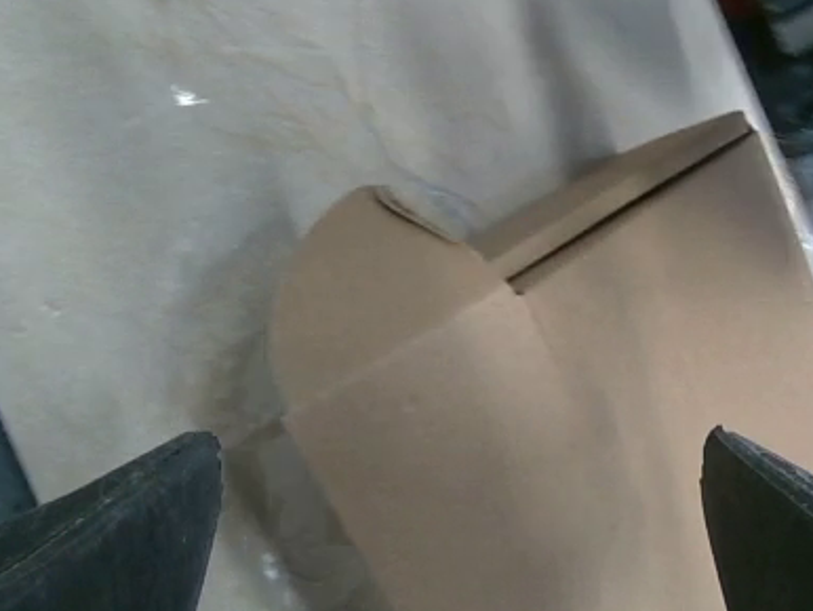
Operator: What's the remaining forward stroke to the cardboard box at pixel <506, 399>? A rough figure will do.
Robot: 1 cm or so.
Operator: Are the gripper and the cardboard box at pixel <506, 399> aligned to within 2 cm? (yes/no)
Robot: Yes.
